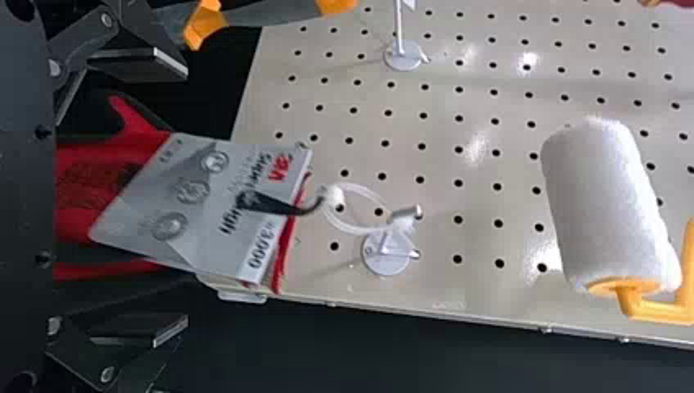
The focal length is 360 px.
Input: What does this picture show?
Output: A robot gripper's camera looks at a pale pegboard with hooks, with a packaged pair of 3M gloves hanging at the left and a white paint roller with an orange frame at the right.
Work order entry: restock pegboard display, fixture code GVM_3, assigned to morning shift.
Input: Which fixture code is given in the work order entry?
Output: GVM_3
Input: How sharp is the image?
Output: It is somewhat soft and grainy, with slight blur.
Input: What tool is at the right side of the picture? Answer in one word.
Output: Roller
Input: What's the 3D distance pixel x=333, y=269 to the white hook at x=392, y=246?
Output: It comes to 4.4 centimeters.
